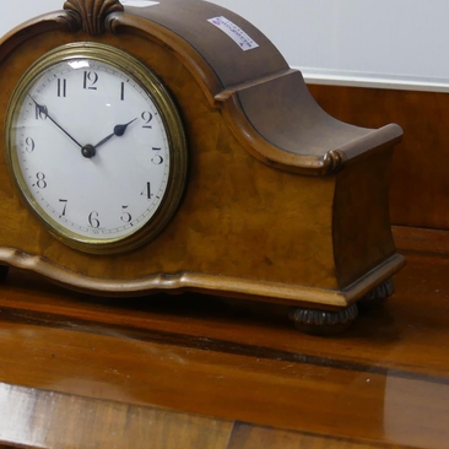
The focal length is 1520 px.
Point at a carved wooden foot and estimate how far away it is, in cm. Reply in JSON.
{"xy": [323, 319], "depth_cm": 73.1}
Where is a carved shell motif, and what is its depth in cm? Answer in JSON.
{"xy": [92, 9], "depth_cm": 74.4}
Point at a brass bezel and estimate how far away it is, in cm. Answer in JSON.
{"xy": [171, 133], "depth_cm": 73.8}
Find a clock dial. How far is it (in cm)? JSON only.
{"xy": [97, 146], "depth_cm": 75.8}
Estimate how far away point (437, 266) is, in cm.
84.5
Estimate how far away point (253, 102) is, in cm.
74.4
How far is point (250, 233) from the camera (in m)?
0.738
